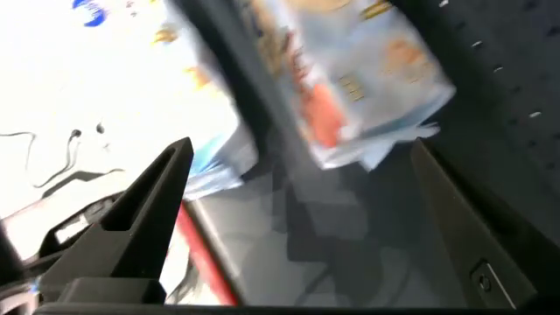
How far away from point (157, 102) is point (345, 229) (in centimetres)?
18.5

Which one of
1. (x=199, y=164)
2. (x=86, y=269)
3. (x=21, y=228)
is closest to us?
(x=86, y=269)

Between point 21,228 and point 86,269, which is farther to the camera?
point 21,228

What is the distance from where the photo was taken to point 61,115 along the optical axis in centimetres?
116.4

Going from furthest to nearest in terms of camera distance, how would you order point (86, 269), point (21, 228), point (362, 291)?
point (21, 228) > point (362, 291) > point (86, 269)

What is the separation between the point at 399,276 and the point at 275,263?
109 millimetres

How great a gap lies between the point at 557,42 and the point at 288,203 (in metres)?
0.244

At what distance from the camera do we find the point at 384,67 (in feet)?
0.555

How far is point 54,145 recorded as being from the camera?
114.4 cm

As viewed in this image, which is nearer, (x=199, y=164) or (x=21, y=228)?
(x=199, y=164)

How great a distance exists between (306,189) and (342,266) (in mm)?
74

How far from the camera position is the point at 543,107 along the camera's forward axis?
0.246 meters

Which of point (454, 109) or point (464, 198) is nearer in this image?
point (464, 198)

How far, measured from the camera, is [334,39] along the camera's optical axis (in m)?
0.174

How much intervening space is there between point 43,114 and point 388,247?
4.691 ft

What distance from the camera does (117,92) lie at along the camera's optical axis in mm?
163

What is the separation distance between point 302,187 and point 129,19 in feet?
0.596

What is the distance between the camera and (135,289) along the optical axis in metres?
0.061

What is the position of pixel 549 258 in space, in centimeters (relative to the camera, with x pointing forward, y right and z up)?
(6.7, 6.5, -2.4)

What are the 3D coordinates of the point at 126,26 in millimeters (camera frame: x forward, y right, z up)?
(172, -92, 78)

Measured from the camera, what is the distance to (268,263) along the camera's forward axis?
24.7 cm

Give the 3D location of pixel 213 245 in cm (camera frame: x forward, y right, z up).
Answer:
(25.0, -5.7, -7.8)

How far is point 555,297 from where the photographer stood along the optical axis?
0.059 m
